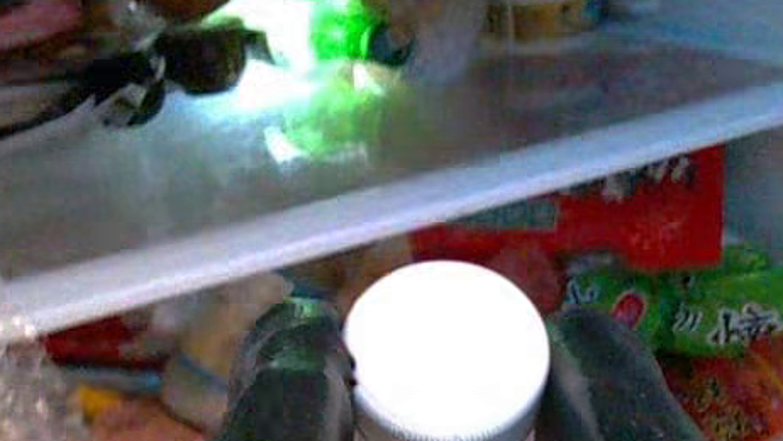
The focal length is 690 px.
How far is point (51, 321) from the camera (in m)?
0.24
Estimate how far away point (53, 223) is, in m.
0.32
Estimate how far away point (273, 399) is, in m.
0.07
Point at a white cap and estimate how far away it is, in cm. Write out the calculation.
Pixel: (446, 341)
Edge pixels: (356, 386), (548, 355)
Size in the image = √((548 − 356)² + (386 − 355)²) = 194 px
True size ≈ 2.5 cm
Distance from the camera = focal length × true size ÷ size in the image = 690 × 2.5 ÷ 194 = 8.9 cm
